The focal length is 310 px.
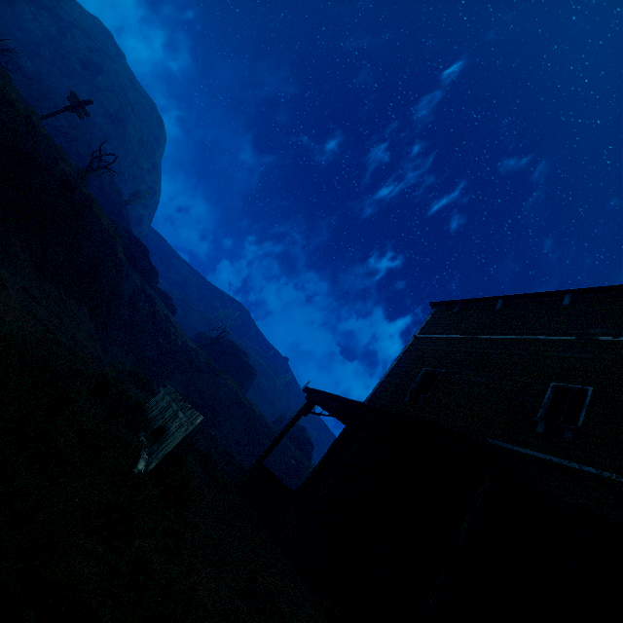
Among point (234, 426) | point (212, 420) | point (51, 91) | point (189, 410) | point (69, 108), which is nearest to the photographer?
point (189, 410)

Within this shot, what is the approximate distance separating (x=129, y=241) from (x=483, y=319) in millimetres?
31385

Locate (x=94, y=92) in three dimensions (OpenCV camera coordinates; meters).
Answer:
(-32.05, -32.34, 46.09)

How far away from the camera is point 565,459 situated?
21.9 feet

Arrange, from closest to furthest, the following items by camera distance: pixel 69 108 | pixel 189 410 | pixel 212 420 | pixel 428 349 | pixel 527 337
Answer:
1. pixel 189 410
2. pixel 527 337
3. pixel 428 349
4. pixel 69 108
5. pixel 212 420

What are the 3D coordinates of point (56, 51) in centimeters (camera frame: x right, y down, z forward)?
(-3445, -3524, 4216)

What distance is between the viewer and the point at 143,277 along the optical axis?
31109mm

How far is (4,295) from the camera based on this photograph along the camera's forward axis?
6.16m

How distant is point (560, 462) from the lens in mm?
6676

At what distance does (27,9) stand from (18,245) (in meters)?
54.6

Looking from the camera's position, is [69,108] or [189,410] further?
[69,108]

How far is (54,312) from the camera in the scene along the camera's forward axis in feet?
33.5

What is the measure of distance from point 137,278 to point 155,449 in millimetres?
26105

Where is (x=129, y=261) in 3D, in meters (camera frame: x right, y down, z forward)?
(-17.08, -4.72, 29.31)

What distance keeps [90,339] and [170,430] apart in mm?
10104

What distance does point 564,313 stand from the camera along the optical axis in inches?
392

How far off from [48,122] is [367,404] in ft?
141

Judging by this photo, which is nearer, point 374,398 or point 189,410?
point 189,410

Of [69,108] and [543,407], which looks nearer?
[543,407]

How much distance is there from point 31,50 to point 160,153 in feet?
95.8

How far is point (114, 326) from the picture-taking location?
1891 cm

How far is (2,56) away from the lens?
101 ft

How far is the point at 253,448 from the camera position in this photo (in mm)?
26031
